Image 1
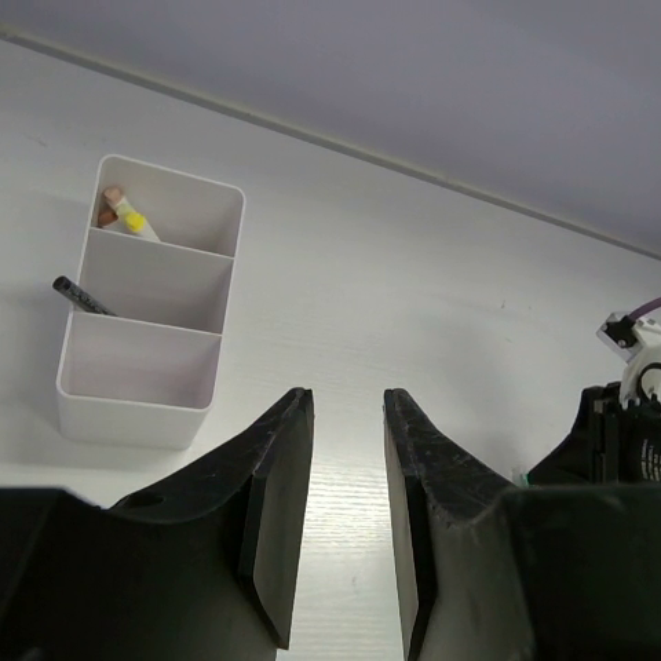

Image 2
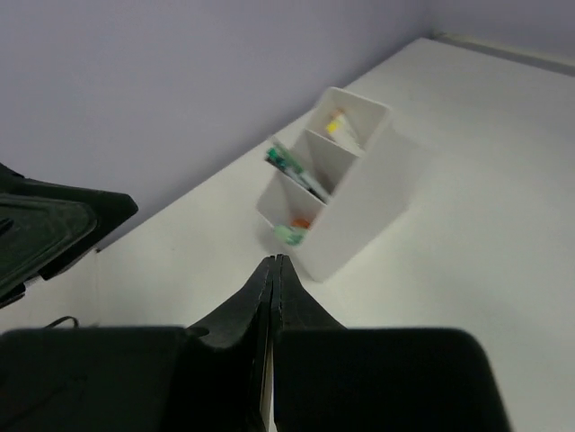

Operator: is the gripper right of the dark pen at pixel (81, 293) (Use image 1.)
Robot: Yes
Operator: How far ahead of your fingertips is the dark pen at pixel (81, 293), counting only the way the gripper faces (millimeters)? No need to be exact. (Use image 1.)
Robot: Around 154 mm
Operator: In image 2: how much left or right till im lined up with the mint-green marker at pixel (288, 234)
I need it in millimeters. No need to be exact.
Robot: Right: 5 mm
